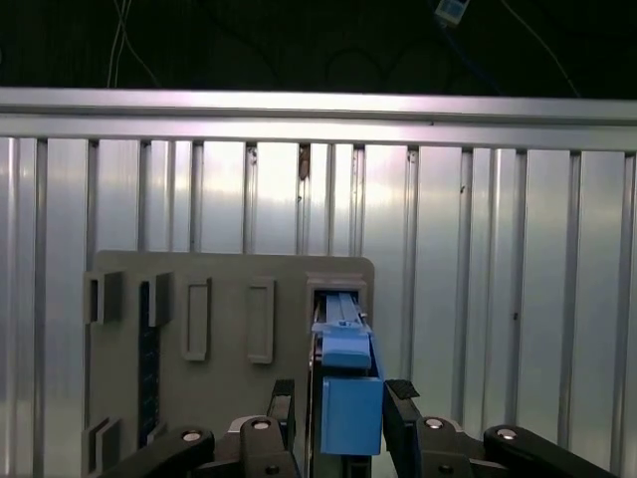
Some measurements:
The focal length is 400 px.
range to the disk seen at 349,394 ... 0.134 metres
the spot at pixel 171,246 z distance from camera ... 0.298 metres
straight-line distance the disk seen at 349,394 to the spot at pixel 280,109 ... 0.222 metres
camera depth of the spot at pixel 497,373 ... 0.294 metres
